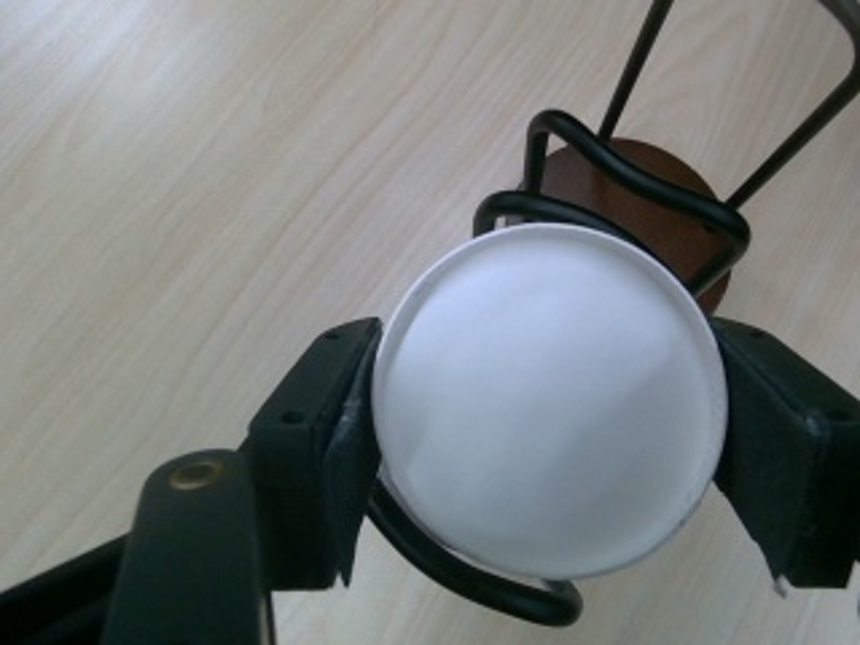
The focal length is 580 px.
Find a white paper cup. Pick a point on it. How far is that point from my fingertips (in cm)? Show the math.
Where the fingertips would meet: at (537, 356), depth ≈ 11.2 cm
White paper cup: at (549, 377), depth ≈ 8.5 cm
Ahead = object depth - fingertip depth = 8.5 - 11.2 = -2.7 cm
Right of the fingertips ≈ -0.1 cm
Down from the fingertips ≈ 0.2 cm
Total distance = sqrt(ahead^2 + right^2 + down^2) = sqrt((-2.7)^2 + (-0.1)^2 + 0.2^2) = 2.7 cm
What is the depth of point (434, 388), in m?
0.086
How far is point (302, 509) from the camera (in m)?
0.070
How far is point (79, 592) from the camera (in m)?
0.062
